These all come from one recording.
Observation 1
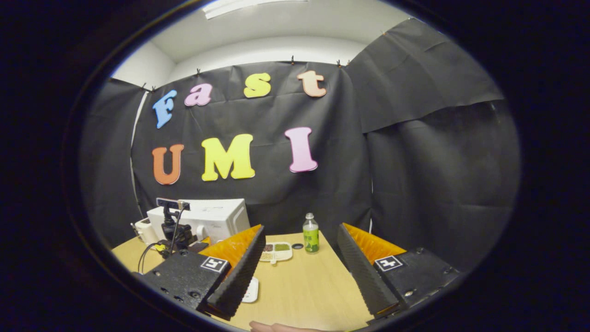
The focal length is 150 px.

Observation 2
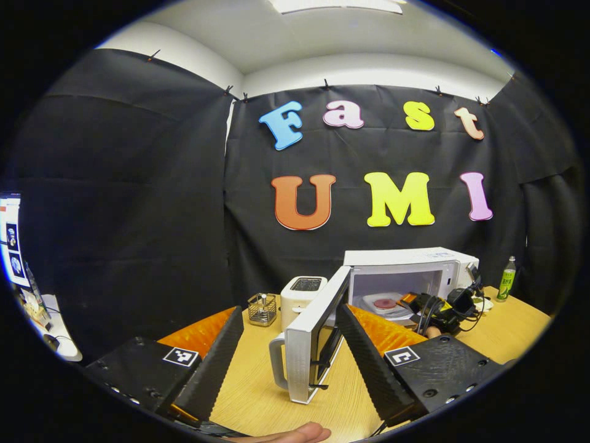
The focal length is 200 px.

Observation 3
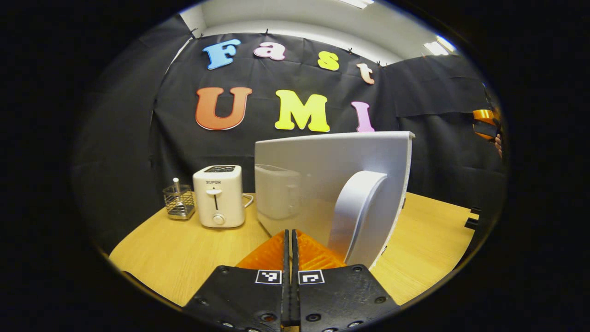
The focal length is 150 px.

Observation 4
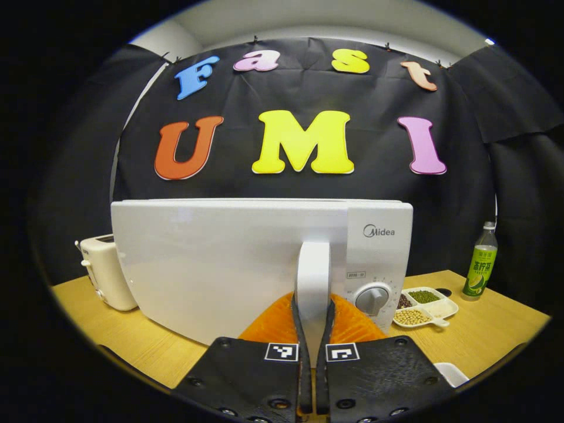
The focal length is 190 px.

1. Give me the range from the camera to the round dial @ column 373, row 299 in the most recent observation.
5.6 inches.
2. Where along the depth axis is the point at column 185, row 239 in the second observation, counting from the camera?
29.9 inches.
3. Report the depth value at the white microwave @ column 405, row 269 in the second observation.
16.4 inches.
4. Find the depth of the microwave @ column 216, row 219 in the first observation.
16.9 inches.
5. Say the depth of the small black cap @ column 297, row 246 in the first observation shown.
25.0 inches.
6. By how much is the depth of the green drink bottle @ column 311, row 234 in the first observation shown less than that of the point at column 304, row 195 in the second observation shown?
14.4 inches.
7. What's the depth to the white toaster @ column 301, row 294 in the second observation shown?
18.2 inches.
